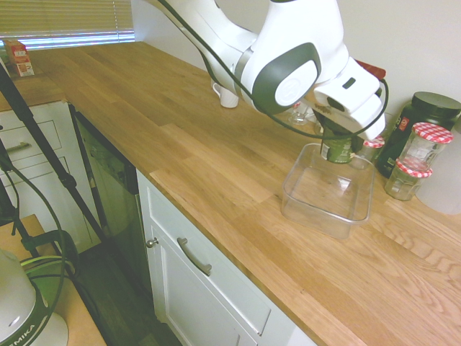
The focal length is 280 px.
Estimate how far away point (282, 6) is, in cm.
34.5
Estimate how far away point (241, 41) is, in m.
0.407
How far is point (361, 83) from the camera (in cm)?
41.7
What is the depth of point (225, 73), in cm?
42.3
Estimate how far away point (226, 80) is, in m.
0.428
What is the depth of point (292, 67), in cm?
35.6
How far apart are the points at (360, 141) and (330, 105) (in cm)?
14.4
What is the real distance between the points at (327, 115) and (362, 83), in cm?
11.8
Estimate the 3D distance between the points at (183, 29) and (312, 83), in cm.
19.5
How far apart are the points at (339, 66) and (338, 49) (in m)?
0.026
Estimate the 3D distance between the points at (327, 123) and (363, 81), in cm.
18.9
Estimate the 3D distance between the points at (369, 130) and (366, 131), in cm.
0.4
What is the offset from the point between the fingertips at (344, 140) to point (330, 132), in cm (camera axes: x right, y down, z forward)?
-2.3, -2.1, 1.9
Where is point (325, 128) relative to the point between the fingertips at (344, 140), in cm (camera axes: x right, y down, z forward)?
-4.0, -2.7, 0.5
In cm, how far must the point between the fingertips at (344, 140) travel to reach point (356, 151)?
5.1
